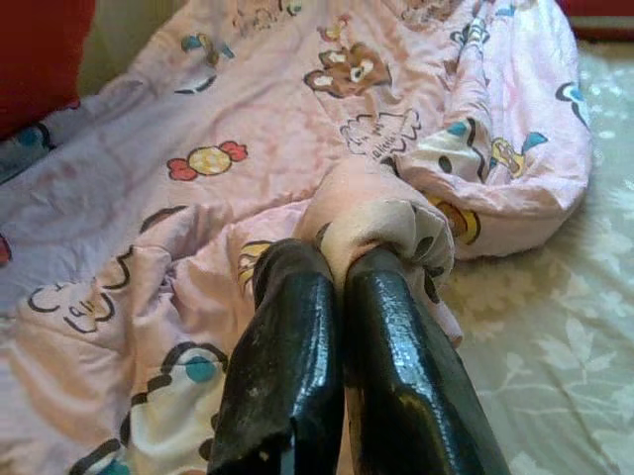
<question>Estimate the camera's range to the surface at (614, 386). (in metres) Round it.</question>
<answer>Around 0.36m</answer>
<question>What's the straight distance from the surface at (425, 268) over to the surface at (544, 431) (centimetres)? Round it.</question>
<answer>Around 32cm</answer>
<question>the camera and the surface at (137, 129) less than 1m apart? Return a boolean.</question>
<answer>True</answer>
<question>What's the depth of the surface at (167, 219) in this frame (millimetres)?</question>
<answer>Around 420mm</answer>
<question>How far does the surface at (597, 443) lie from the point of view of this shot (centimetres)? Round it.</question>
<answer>Around 33cm</answer>
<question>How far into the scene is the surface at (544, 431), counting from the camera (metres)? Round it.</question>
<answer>Around 0.34m</answer>
